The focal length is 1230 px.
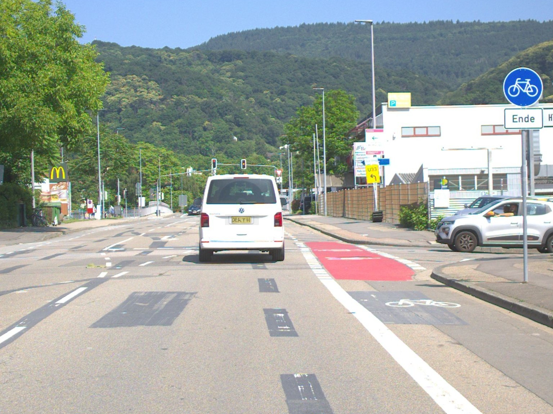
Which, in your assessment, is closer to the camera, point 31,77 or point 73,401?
point 73,401

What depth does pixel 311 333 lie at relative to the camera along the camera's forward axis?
1370 cm

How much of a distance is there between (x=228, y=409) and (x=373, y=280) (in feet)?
45.2

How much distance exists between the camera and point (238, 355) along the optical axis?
12.0 m

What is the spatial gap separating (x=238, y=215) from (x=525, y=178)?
52681 millimetres

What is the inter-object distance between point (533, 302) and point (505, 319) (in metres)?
0.98

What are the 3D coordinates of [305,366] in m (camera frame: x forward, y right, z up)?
(11.18, 0.26, -1.44)

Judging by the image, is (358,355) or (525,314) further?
(525,314)

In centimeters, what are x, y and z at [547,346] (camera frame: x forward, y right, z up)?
(1284, 281, -144)

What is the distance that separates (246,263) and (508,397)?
1838cm

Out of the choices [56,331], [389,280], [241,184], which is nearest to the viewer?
[56,331]

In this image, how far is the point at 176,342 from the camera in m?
12.9

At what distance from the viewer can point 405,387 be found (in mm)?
9997

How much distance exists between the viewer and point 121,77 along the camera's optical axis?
62418 millimetres

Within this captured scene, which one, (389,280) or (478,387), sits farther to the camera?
(389,280)

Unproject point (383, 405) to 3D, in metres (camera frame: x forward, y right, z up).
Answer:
(9.08, 0.78, -1.45)

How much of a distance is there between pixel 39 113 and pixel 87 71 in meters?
5.42

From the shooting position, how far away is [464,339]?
1334 cm

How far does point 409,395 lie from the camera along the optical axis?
9515 millimetres

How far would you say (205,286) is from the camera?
21037mm

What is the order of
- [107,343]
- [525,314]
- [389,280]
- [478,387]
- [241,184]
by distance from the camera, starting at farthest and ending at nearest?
[241,184], [389,280], [525,314], [107,343], [478,387]

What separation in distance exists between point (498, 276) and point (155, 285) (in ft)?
19.3

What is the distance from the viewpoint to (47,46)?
54492 mm
